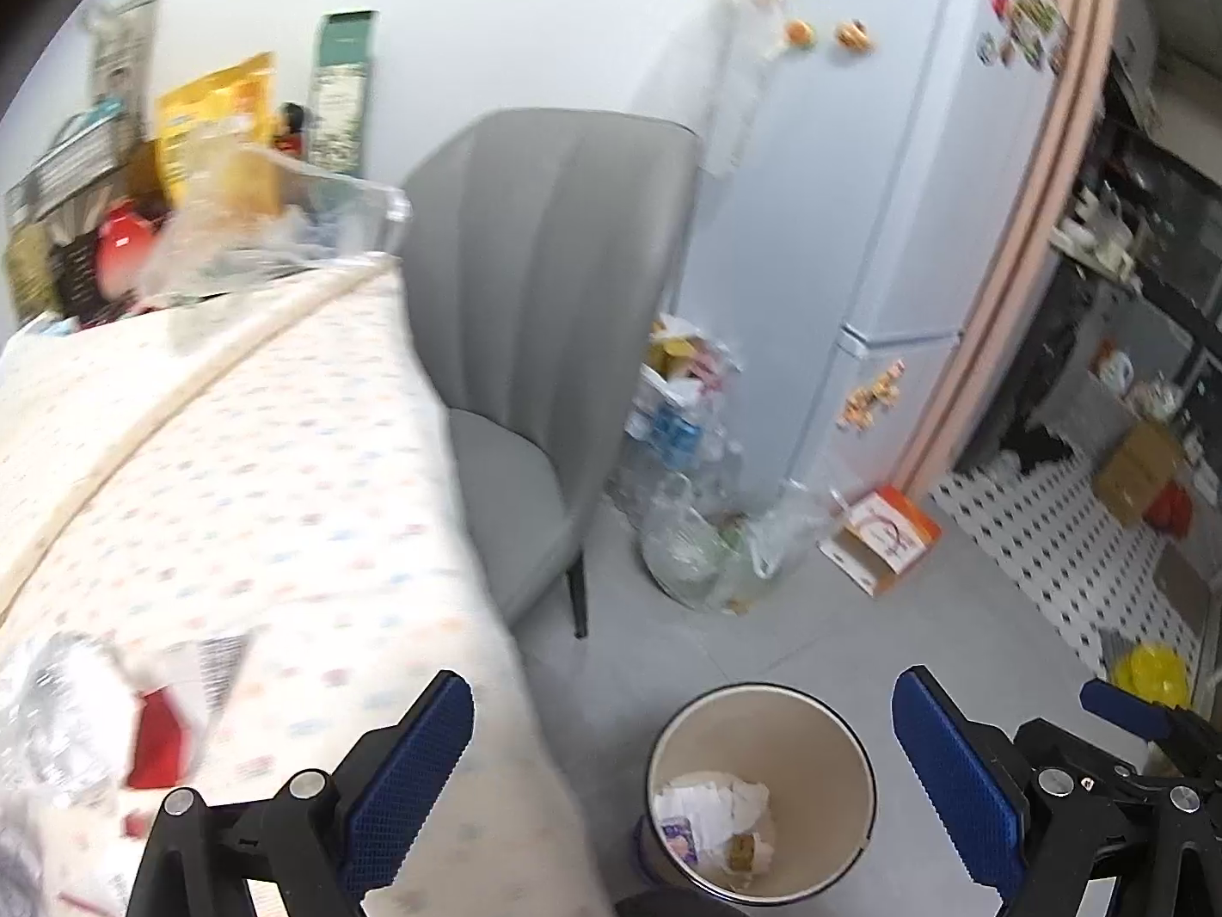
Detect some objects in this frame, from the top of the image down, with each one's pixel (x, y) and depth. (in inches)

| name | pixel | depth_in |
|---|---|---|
| gray chair | [541, 248] | 23.6 |
| orange cardboard box | [882, 535] | 47.8 |
| white trash bin | [818, 774] | 22.3 |

